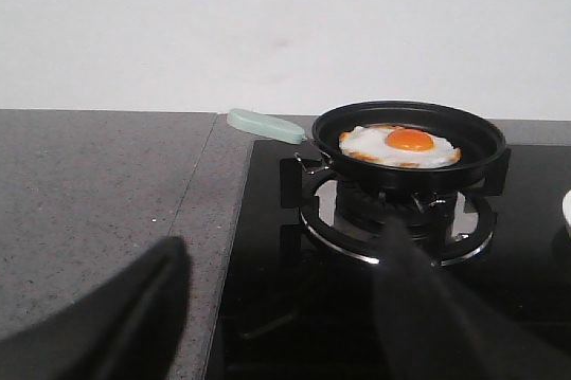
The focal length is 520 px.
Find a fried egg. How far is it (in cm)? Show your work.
Location: (399, 146)
Edge pixels: (339, 138), (460, 154)
Apparent size = √((460 − 339)² + (154 − 138)²) = 122 px
Real size ≈ 10.8 cm
Distance = focal length × real size / apparent size = 520 × 10.8 / 122 = 46.0 cm
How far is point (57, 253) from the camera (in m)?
0.439
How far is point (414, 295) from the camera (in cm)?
10.3
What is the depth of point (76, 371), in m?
0.069
